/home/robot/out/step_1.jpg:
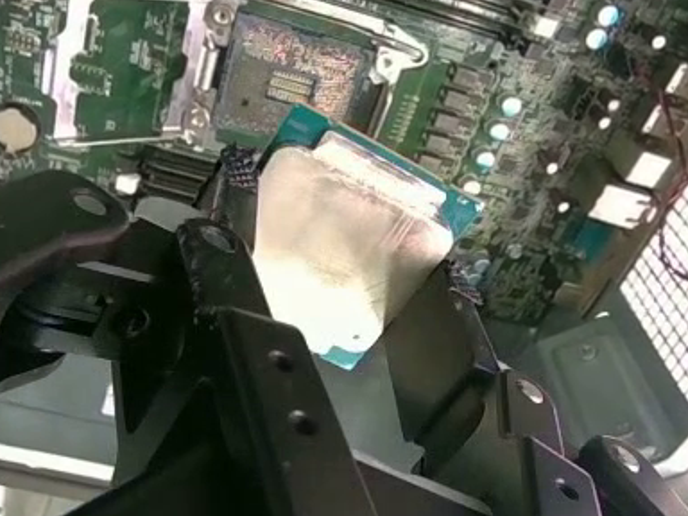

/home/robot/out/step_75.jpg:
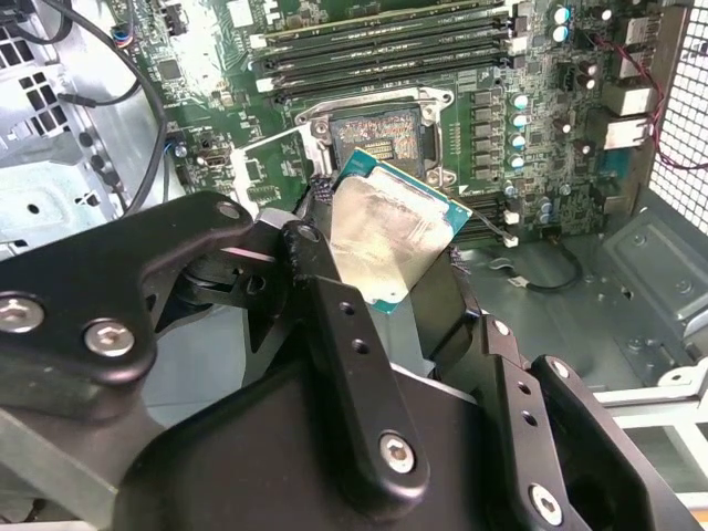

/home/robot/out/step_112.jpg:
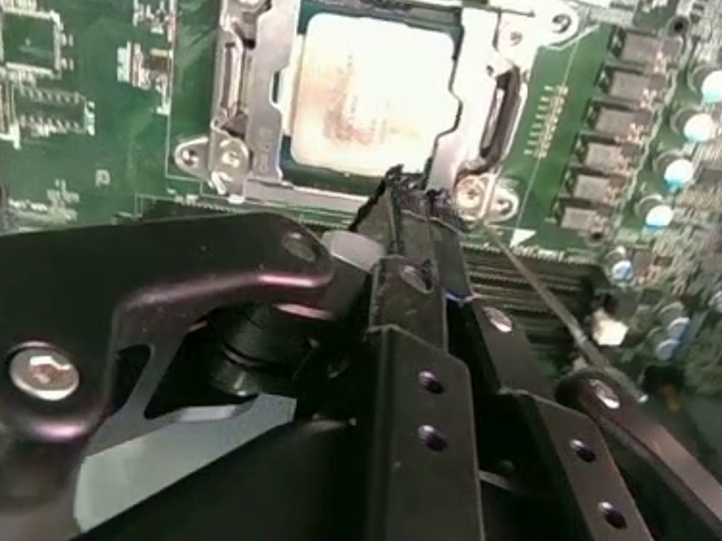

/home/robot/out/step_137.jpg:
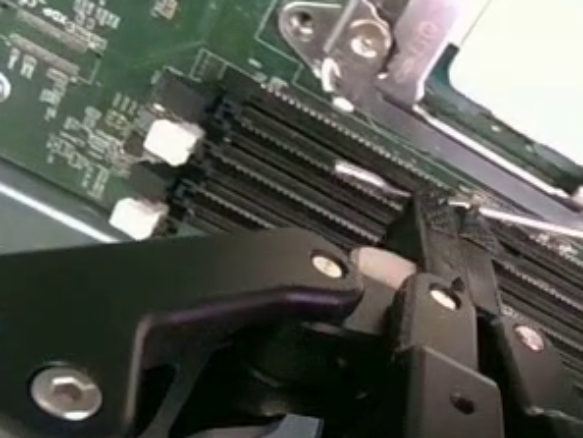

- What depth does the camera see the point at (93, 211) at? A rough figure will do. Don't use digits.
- one hundred eighty-eight millimetres
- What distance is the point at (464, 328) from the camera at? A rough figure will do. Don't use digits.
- one hundred thirteen millimetres
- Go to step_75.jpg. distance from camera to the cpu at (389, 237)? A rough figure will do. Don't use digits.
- one hundred forty-six millimetres
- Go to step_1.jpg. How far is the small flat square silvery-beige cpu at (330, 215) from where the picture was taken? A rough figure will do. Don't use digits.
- one hundred thirty-eight millimetres
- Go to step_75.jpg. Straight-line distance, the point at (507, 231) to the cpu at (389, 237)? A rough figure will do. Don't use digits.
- two hundred one millimetres
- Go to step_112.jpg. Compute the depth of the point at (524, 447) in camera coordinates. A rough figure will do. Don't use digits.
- ninety-four millimetres
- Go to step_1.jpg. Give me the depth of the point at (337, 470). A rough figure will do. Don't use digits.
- seventy-three millimetres
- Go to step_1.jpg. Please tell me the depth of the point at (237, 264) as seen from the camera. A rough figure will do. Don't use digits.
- one hundred seven millimetres
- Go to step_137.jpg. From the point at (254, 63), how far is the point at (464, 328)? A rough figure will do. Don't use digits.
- seventy-nine millimetres
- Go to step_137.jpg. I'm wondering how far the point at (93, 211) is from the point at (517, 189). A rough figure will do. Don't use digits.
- ninety-seven millimetres
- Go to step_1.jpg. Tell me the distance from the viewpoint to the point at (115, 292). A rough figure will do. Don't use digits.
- one hundred two millimetres
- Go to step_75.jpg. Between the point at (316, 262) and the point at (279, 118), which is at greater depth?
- the point at (279, 118)
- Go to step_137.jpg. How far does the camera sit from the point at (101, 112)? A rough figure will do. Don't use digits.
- one hundred seventy-eight millimetres
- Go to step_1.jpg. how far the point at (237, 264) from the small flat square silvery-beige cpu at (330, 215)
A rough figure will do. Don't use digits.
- thirty-five millimetres
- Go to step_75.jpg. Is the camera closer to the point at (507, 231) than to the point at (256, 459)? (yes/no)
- no
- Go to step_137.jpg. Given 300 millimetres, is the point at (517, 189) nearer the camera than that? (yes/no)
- yes
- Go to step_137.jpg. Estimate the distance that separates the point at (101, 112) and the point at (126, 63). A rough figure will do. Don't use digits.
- thirteen millimetres
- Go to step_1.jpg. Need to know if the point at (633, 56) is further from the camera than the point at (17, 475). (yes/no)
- yes
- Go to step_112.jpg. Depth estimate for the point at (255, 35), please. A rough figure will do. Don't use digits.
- two hundred one millimetres
